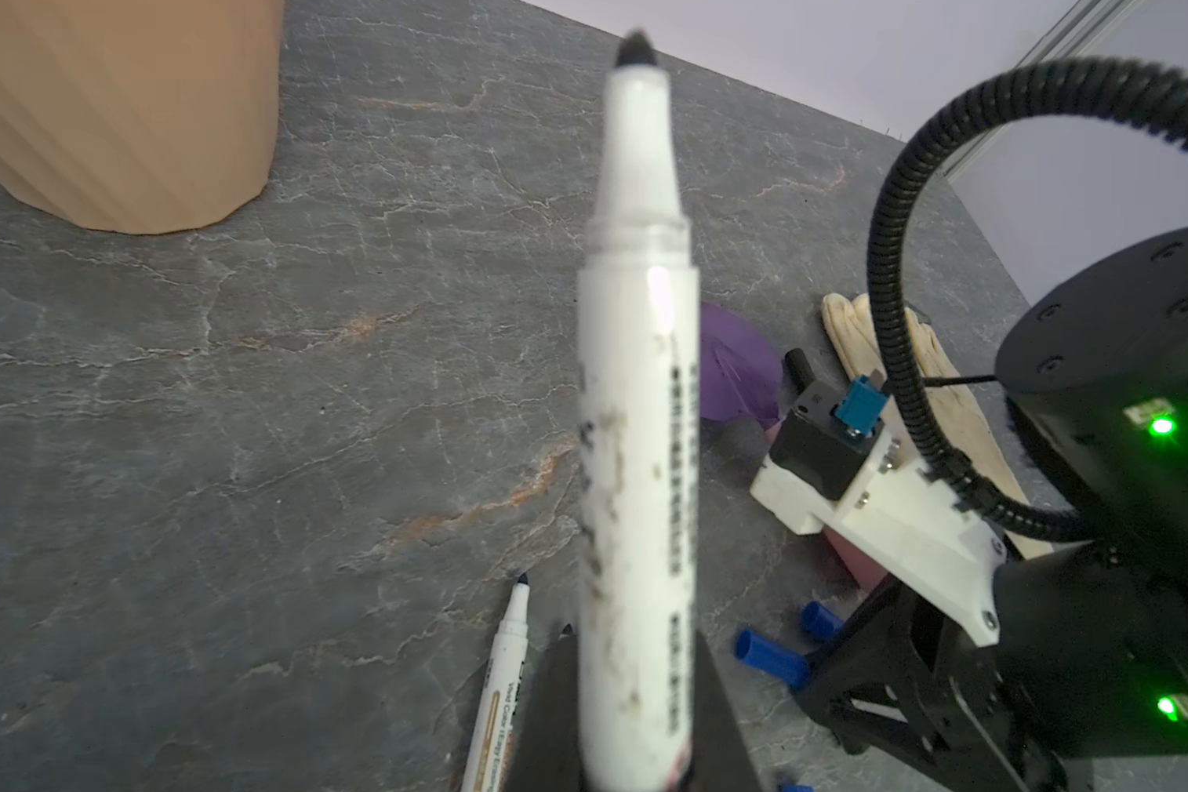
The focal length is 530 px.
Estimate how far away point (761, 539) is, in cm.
29.4
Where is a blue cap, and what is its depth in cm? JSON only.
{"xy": [761, 653], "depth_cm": 25.0}
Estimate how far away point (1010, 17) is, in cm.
62.4
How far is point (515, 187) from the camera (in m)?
0.360
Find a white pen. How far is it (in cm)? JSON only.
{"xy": [636, 284], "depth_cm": 5.5}
